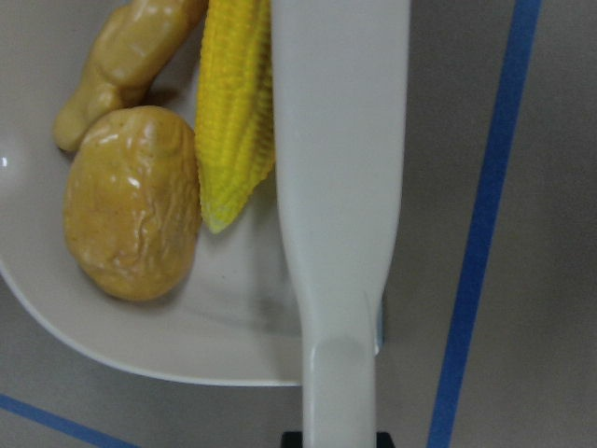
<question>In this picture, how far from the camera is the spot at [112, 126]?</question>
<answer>About 7.4 inches</answer>
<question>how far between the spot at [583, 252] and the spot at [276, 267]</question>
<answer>About 5.3 inches</answer>
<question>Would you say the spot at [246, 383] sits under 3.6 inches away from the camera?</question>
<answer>No</answer>
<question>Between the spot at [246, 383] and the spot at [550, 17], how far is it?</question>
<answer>About 7.6 inches</answer>
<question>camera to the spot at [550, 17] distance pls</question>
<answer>About 6.9 inches</answer>
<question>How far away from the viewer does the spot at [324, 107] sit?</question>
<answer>About 4.7 inches</answer>
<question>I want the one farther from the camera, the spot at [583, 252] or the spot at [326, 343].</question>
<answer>The spot at [583, 252]</answer>
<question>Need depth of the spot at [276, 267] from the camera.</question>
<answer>About 8.2 inches</answer>
